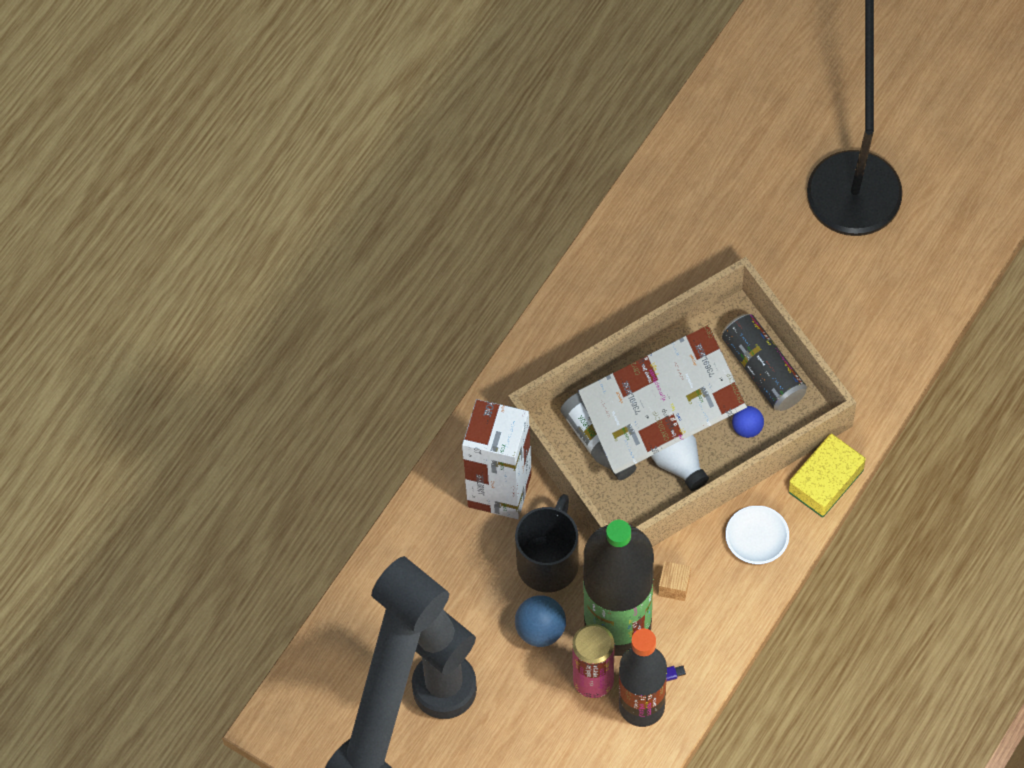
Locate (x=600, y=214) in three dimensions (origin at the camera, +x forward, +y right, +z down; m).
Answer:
(4.720, 0.122, -0.235)

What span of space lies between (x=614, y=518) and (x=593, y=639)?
0.853 feet

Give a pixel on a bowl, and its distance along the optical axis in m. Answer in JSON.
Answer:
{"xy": [757, 534], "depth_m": 4.502}

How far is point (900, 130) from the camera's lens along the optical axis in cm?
476.6

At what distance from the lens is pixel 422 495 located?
4.543 meters

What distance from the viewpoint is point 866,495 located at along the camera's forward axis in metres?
5.312

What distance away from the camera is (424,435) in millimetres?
5375

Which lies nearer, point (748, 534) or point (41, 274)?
point (748, 534)

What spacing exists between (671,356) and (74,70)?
5.179ft

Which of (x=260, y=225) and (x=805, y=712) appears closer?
(x=805, y=712)

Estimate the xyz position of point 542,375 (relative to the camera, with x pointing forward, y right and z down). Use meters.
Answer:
(4.532, 0.041, -0.011)

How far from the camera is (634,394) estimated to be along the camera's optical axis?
14.776 ft

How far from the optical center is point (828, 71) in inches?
189.37

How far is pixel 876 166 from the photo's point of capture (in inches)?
185.88

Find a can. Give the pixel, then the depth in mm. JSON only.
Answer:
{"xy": [593, 661], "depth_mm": 4294}

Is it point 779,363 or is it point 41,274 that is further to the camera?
point 41,274

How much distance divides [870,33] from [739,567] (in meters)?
0.720

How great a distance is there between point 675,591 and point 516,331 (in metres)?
0.447

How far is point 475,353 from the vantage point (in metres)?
5.435
